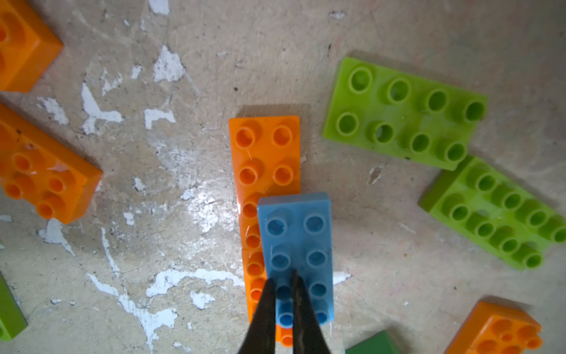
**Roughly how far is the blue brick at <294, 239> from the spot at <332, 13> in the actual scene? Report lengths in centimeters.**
9.2 centimeters.

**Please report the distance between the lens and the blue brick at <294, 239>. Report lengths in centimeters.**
8.7 centimeters.

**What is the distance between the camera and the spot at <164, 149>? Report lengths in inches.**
4.0 inches.

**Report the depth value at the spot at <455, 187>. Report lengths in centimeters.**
9.4 centimeters.

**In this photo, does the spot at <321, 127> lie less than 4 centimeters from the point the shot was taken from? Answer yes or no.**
No.

